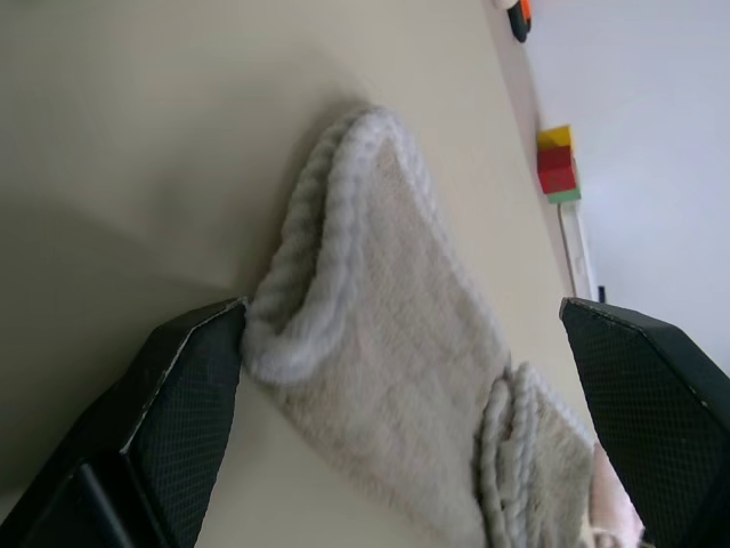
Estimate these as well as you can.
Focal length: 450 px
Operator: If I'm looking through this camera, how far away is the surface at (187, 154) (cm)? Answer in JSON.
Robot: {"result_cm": 8.8}
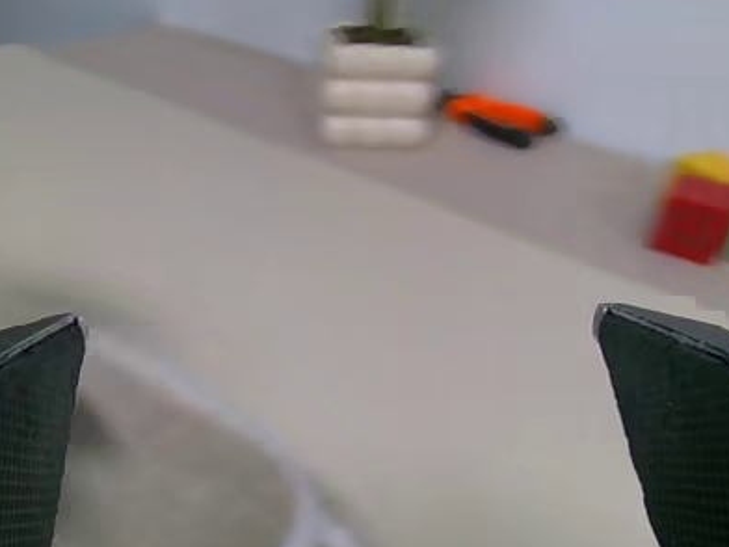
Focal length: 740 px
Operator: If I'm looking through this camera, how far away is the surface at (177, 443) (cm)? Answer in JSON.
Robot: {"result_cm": 28.4}
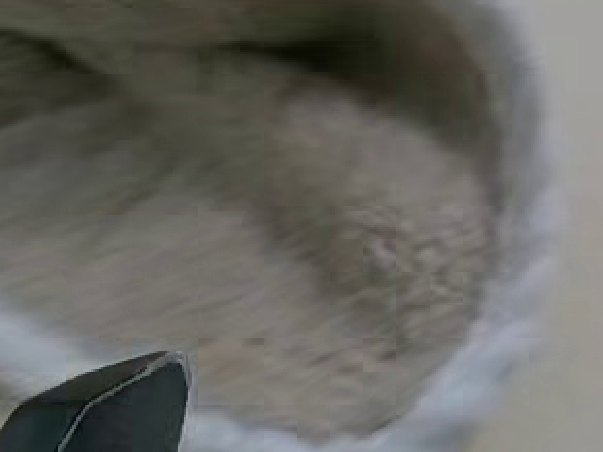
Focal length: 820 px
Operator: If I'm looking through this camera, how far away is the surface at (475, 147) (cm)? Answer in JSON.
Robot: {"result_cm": 11.6}
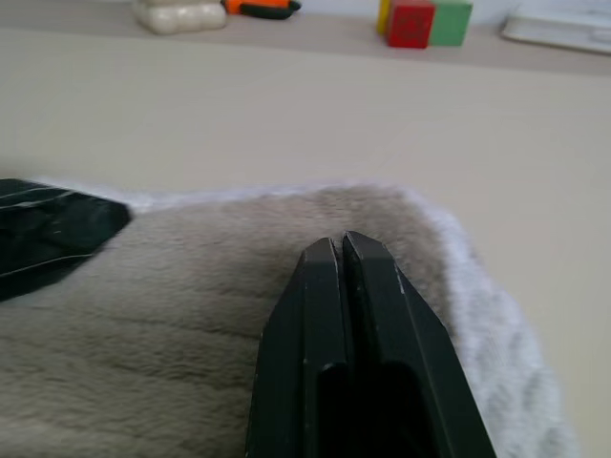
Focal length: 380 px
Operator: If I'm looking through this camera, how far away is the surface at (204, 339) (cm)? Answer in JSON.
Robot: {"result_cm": 8.6}
